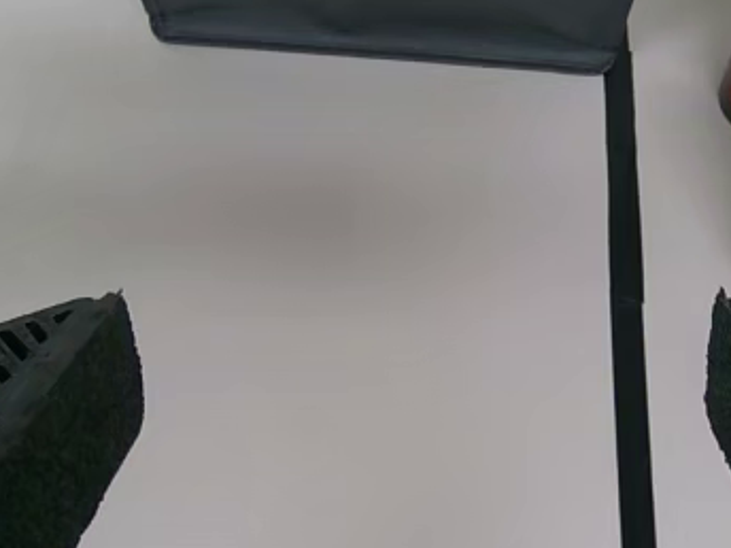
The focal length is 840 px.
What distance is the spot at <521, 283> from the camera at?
I'd estimate 469 millimeters.
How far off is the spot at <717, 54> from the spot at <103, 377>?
Roughly 523 millimeters in a straight line.
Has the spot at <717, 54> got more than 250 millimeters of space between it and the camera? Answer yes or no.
yes
